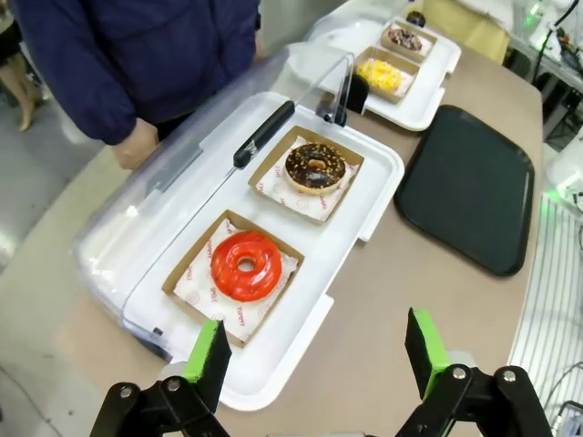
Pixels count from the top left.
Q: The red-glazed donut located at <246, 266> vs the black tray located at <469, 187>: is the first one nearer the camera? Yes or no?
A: yes
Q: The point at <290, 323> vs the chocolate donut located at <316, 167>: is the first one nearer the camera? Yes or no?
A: yes
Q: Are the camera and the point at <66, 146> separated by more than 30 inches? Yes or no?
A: yes
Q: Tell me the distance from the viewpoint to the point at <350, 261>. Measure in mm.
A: I'd estimate 466 millimeters.
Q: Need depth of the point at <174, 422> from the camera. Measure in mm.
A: Maybe 88 millimeters.
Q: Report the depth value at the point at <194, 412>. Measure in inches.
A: Roughly 3.3 inches from the viewpoint.
